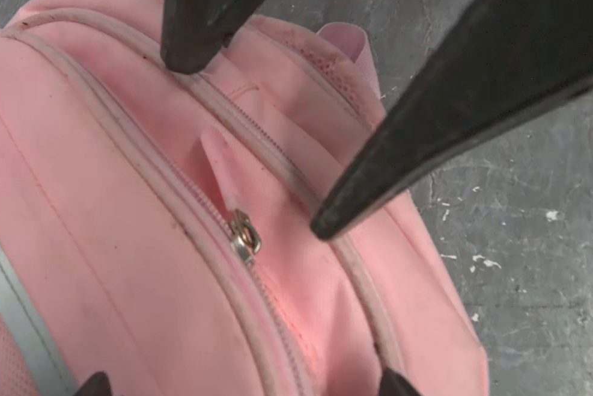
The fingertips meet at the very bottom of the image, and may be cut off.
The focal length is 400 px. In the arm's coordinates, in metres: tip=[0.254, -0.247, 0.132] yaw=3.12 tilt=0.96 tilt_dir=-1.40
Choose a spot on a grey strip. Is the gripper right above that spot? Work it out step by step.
Grey strip: at (32, 337)
Going straight down, the gripper lands at: (246, 393)
Offset right in the image ≈ -0.064 m
Offset up in the image ≈ 0.014 m
Image right, in the arm's axes = (cos(yaw), sin(yaw)) = (cos(3.12), sin(3.12)) = (-1.000, 0.022)
Image up, in the arm's axes = (-sin(yaw), cos(yaw)) = (-0.022, -1.000)
Move = offset right × image right + offset up × image up = -0.064 × (-1.000, 0.022) + 0.014 × (-0.022, -1.000) = (0.064, -0.015) m
New position = tip + move = (0.254, -0.247) + (0.064, -0.015) = (0.318, -0.262) m
Distance to move = √(0.064² + (-0.015)²) = 0.066 m
Lined up (within 0.02 m)? 0.066 ≥ 0.02, so no
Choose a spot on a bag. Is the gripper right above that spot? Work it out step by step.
Bag: at (56, 227)
Going straight down, the gripper lands at: (246, 393)
Offset right in the image ≈ -0.062 m
Offset up in the image ≈ 0.044 m
Image right, in the arm's axes = (cos(yaw), sin(yaw)) = (cos(3.12), sin(3.12)) = (-1.000, 0.022)
Image up, in the arm's axes = (-sin(yaw), cos(yaw)) = (-0.022, -1.000)
Move = offset right × image right + offset up × image up = -0.062 × (-1.000, 0.022) + 0.044 × (-0.022, -1.000) = (0.061, -0.045) m
New position = tip + move = (0.254, -0.247) + (0.061, -0.045) = (0.315, -0.292) m
Distance to move = √(0.061² + (-0.045)²) = 0.076 m
Lined up (within 0.02 m)? 0.076 ≥ 0.02, so no
